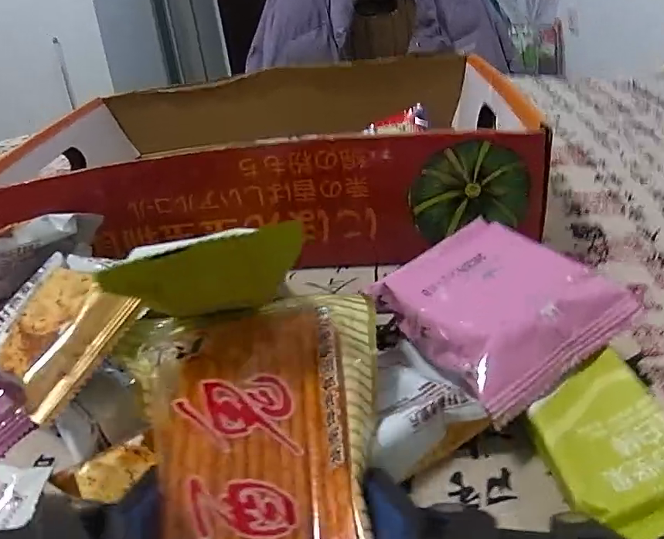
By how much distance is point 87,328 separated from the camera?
0.178 meters

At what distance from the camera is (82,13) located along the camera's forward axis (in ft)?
8.173

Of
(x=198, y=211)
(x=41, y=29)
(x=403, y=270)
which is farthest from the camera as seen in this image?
(x=41, y=29)

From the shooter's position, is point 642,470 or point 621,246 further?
point 621,246

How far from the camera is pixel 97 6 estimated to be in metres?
2.521

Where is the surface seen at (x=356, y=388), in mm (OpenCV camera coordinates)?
(7, 31, 151)

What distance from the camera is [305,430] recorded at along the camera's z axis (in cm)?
13.9

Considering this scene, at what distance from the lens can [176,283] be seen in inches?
5.87

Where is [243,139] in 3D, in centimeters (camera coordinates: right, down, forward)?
(-7.7, -11.7, 49.9)

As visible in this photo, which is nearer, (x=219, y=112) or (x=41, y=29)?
(x=219, y=112)

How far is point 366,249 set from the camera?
29.2 centimetres

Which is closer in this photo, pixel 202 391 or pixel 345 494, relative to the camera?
pixel 345 494

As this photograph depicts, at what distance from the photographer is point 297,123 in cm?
48.8

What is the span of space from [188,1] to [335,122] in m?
4.013

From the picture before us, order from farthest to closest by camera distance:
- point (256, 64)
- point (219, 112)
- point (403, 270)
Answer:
point (256, 64) → point (219, 112) → point (403, 270)

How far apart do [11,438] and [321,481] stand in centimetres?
15.1

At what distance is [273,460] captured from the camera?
13.1 centimetres

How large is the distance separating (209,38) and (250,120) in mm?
4334

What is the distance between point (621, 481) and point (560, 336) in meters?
0.056

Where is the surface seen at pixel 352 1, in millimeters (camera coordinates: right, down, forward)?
(56, -593, 1171)

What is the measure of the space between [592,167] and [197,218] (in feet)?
0.973

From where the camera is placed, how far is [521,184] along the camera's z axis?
0.871 ft

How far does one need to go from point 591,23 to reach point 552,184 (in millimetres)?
1561
